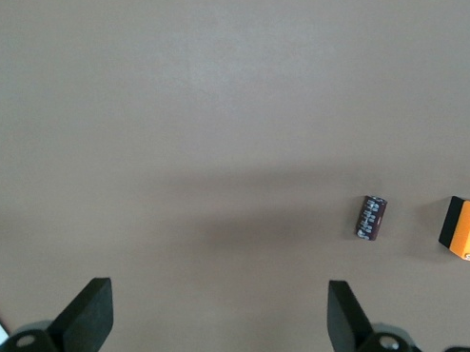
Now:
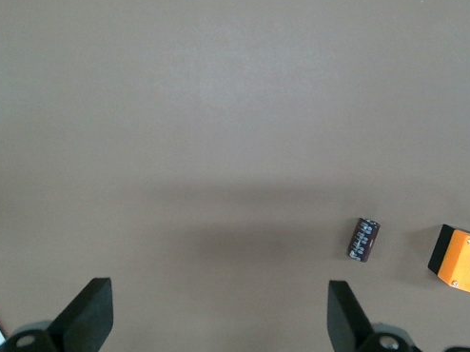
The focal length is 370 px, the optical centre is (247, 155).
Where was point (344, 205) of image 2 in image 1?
[349, 183]
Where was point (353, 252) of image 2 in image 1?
[361, 231]
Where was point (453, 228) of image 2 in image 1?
[463, 200]
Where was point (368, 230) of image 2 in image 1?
[375, 208]
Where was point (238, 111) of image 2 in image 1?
[232, 94]
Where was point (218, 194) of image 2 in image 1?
[218, 181]
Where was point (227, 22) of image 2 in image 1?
[214, 1]
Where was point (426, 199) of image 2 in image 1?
[433, 171]
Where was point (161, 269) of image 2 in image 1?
[165, 262]
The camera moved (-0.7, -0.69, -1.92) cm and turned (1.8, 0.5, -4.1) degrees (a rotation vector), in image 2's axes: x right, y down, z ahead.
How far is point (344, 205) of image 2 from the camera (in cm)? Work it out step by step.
Same point in image 1: (349, 183)
Lens distortion: small
Without the rotation = (349, 183) rotated by (-1.8, -0.5, 4.1) degrees = (343, 202)
Shift in y = 202 − 205 = -3 px, too small to triangulate
Estimated depth ≈ 56.9 cm
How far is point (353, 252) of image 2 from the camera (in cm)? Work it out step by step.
Same point in image 1: (361, 231)
Lens distortion: small
Without the rotation = (361, 231) rotated by (-1.8, -0.5, 4.1) degrees = (352, 251)
Shift in x = 352 − 353 = -1 px, too small to triangulate
Estimated depth ≈ 55.6 cm
